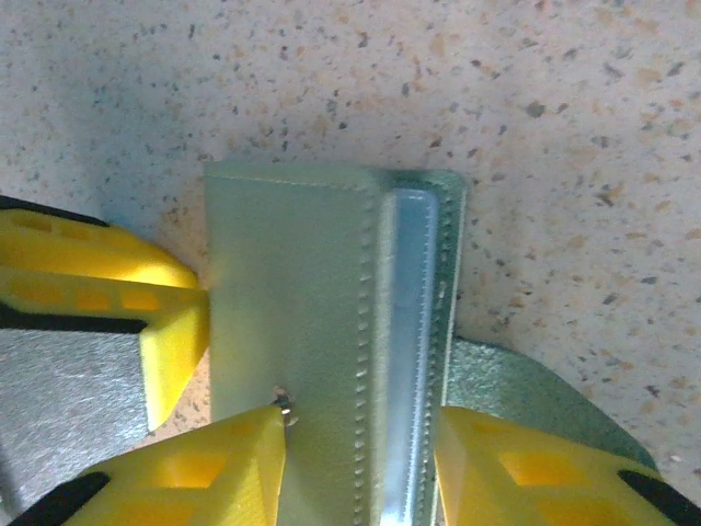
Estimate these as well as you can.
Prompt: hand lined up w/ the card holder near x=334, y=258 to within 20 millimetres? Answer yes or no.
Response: No

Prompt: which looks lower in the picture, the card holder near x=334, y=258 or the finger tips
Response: The finger tips are lower in the picture.

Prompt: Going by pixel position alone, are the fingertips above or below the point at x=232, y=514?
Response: The fingertips appear above the point at x=232, y=514 in the image.

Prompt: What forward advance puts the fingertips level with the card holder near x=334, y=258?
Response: I'd say 16 millimetres.

